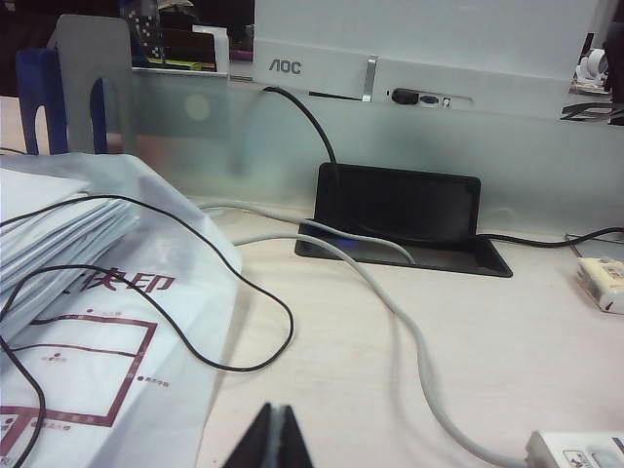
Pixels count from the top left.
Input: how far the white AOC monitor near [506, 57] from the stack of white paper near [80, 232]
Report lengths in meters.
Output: 0.65 m.
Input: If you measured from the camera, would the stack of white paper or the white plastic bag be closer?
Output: The white plastic bag.
